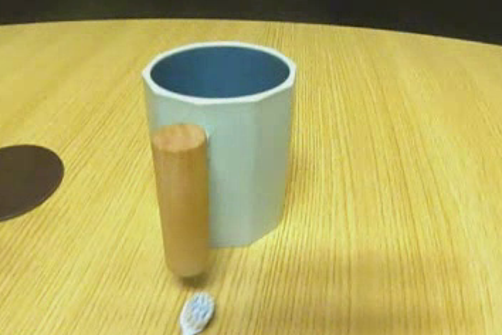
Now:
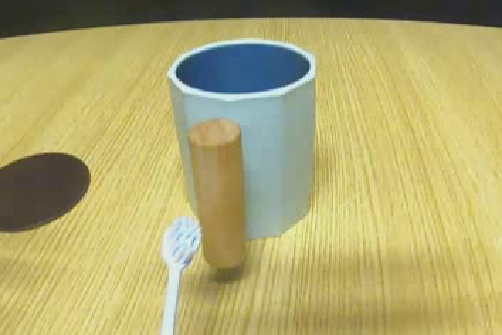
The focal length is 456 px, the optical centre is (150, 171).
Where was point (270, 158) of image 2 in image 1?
[239, 166]
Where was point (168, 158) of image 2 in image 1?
[143, 157]
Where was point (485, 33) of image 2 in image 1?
[482, 49]
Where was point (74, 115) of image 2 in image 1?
[56, 108]
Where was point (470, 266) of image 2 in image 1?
[442, 281]
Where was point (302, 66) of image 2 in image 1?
[282, 73]
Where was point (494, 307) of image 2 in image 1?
[462, 321]
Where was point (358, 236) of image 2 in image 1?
[328, 247]
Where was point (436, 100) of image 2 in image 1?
[423, 113]
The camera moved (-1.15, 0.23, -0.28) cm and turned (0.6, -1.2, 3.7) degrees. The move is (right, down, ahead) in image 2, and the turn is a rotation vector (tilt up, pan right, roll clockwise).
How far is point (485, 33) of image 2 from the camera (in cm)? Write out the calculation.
Match in image 1: (482, 49)
Lens distortion: too large to triangulate
Depth: about 44.3 cm
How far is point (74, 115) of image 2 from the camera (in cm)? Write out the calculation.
Match in image 1: (56, 108)
Lens distortion: too large to triangulate
Depth: about 42.1 cm
